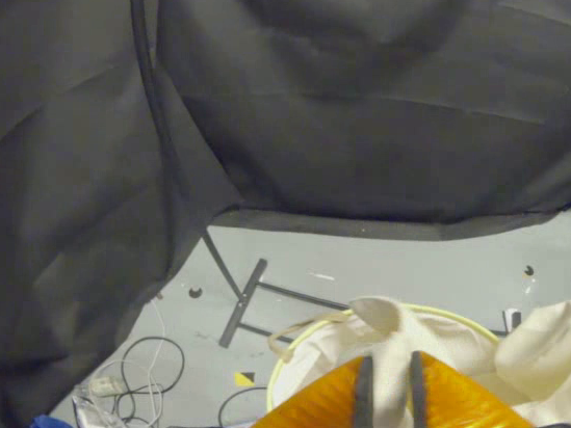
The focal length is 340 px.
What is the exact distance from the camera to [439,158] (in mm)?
962

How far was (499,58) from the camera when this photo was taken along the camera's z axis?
65.7 cm

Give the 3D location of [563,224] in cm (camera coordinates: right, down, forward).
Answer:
(127.4, 7.7, 115.2)

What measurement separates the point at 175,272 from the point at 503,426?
1.17m

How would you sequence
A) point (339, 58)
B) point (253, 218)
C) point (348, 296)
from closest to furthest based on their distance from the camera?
point (339, 58) → point (348, 296) → point (253, 218)

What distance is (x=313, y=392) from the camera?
0.12 meters

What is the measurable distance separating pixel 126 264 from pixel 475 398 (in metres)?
1.03

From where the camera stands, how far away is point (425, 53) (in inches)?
28.14

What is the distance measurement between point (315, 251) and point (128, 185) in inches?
26.44

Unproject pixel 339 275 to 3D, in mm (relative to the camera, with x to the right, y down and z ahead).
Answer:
(173, 236, 1086)

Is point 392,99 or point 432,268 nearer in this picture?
point 392,99

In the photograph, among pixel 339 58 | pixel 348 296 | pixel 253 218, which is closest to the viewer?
pixel 339 58

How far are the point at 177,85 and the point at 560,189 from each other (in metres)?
1.49

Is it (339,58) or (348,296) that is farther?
(348,296)

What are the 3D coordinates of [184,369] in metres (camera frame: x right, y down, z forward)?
(-0.342, 0.517, 0.877)

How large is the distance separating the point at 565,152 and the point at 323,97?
2.844 feet

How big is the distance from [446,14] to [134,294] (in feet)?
4.26

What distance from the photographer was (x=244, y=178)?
1.20 meters

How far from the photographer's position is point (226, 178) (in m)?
1.19

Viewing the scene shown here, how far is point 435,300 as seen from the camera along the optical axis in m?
0.98

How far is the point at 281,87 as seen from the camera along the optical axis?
897 millimetres

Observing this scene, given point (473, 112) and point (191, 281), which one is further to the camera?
point (191, 281)

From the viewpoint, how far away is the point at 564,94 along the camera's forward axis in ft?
2.17
